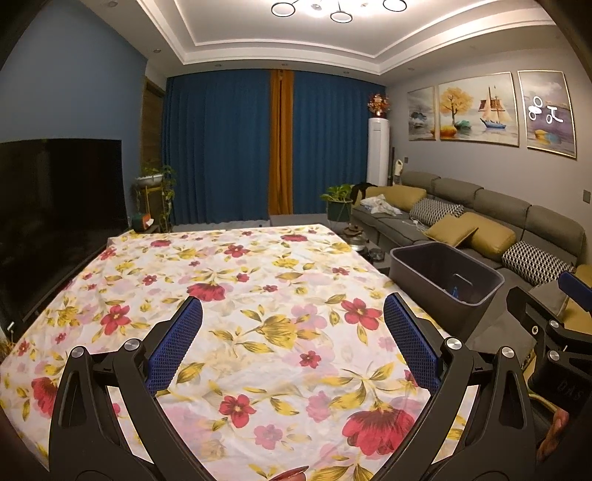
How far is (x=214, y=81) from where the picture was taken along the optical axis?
260.3 cm

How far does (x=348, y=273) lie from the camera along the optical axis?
461mm

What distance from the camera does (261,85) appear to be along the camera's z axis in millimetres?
2761

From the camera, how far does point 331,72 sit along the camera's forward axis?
276.5 centimetres

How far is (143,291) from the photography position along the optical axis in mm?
367

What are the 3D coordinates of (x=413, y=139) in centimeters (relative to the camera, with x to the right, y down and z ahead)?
(171.7, -137.0, 268.0)

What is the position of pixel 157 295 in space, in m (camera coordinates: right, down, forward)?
(-0.256, 0.113, 0.360)

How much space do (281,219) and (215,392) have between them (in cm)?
194.0

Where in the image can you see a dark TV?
(56, 214)

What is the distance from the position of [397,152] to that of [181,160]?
328.0cm

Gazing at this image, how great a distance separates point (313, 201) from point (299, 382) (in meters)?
3.30

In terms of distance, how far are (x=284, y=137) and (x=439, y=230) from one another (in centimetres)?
242.0

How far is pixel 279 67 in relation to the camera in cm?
264.2

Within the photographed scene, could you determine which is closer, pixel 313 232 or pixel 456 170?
pixel 313 232

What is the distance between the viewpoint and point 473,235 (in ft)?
4.54

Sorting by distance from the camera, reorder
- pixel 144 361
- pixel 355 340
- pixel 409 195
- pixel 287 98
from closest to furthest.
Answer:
pixel 144 361, pixel 355 340, pixel 409 195, pixel 287 98

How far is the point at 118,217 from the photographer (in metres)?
1.45

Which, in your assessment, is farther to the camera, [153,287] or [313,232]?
[313,232]
